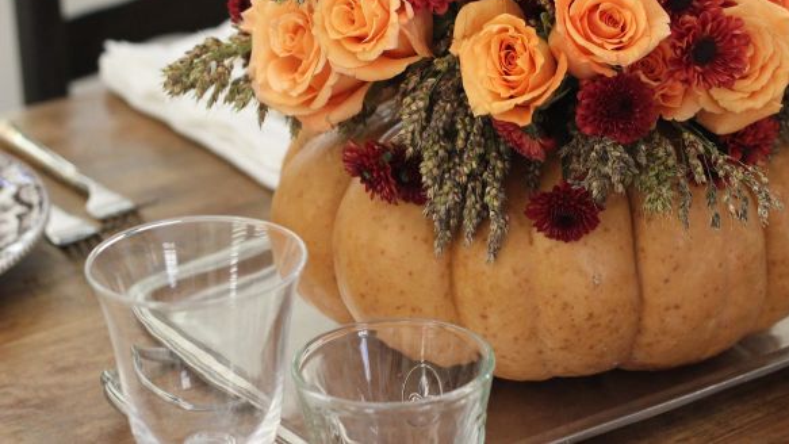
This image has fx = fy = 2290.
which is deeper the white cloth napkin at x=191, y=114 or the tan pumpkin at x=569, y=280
The white cloth napkin lies farther out.
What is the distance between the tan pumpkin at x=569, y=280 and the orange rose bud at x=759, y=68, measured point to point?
Roughly 12.5 cm in a straight line.
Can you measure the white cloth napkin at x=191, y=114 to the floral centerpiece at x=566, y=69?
I'd say 45.9 cm.
